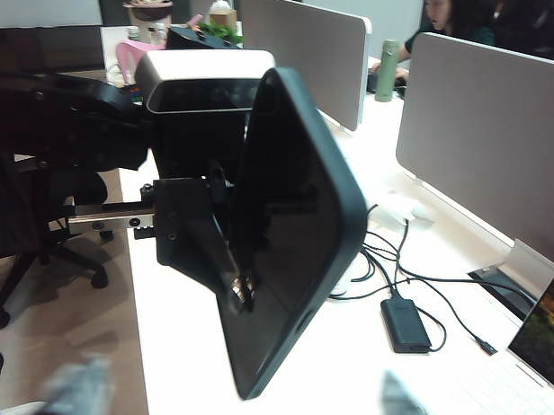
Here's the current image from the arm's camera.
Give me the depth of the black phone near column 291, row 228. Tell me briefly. Depth: 5.9 in.
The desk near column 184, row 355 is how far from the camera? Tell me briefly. 22.9 in from the camera.
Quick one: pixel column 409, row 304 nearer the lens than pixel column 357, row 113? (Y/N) Y
